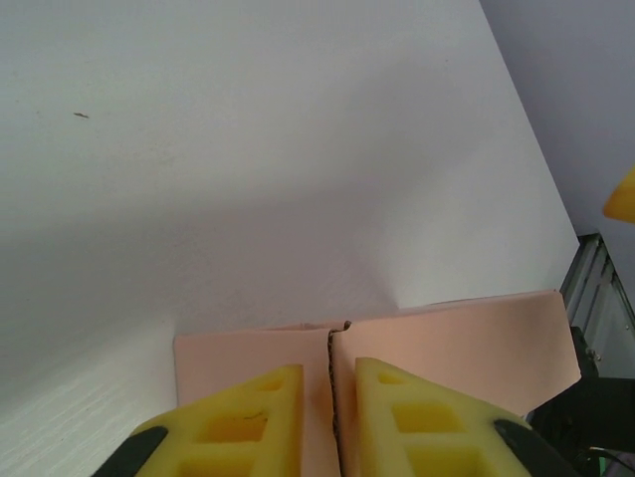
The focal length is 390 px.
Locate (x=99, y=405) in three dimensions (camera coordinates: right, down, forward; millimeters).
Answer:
(-80, 61, 141)

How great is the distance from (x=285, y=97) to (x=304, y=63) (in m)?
0.034

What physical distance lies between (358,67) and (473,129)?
0.162 metres

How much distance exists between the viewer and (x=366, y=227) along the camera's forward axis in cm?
25.5

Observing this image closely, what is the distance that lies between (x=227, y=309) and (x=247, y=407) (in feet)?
0.374

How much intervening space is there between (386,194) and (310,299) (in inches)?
4.11

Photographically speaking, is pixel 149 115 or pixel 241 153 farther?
pixel 241 153

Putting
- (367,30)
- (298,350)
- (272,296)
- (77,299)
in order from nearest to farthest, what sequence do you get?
(298,350)
(77,299)
(272,296)
(367,30)

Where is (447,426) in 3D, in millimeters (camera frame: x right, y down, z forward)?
(23, 33, 69)

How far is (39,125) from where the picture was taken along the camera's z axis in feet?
0.478

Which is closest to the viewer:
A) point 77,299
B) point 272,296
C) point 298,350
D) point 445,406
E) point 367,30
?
point 445,406

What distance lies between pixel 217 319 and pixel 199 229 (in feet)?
0.137

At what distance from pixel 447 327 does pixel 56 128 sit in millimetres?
162

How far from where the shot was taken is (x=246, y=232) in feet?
0.643

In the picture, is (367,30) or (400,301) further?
(367,30)

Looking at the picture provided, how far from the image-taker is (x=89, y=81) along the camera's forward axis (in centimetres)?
16.1

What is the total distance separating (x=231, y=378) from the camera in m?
0.126

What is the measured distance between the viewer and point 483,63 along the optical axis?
43.9 centimetres

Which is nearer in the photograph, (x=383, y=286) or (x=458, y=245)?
(x=383, y=286)

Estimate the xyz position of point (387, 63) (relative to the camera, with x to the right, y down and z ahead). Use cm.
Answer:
(5.6, -14.0, 31.1)

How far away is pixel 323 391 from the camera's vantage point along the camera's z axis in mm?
92

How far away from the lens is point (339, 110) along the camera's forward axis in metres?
0.261

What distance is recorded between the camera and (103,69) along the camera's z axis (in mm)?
165
